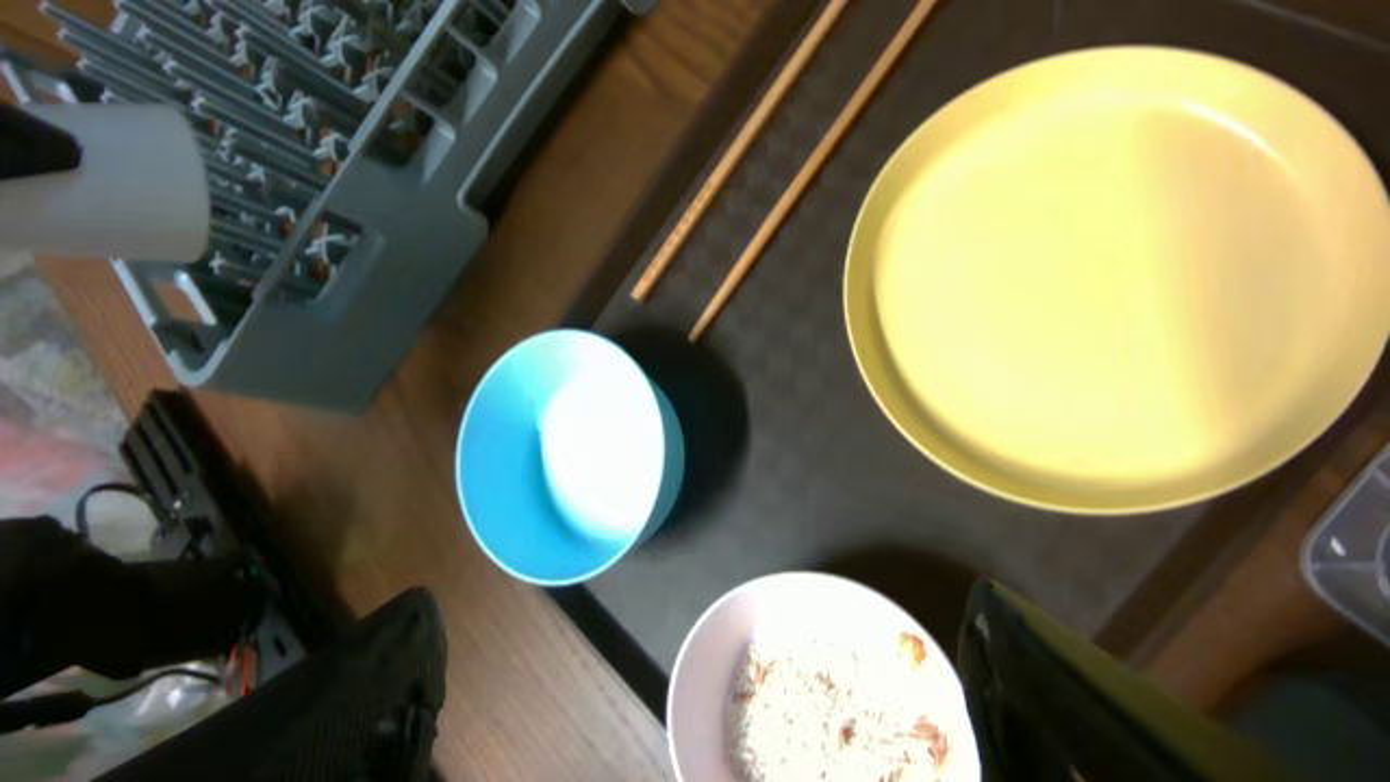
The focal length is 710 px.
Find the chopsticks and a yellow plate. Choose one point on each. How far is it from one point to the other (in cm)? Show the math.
Chopsticks: at (743, 144), depth ≈ 36.5 cm
Yellow plate: at (1130, 259), depth ≈ 28.1 cm
Gap in the image plane ≈ 16.7 cm
Depth gap = 36.5 - 28.1 = 8.4 cm
Straight-line distance = sqrt(gap in the image plane^2 + depth gap^2) = sqrt(16.7^2 + 8.4^2) = 18.7 cm
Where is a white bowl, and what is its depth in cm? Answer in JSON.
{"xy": [837, 696], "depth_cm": 29.7}
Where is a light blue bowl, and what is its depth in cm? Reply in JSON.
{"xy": [570, 455], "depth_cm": 38.0}
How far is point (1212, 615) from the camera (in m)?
0.25
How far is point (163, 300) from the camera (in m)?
0.45
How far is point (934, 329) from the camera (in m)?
0.31
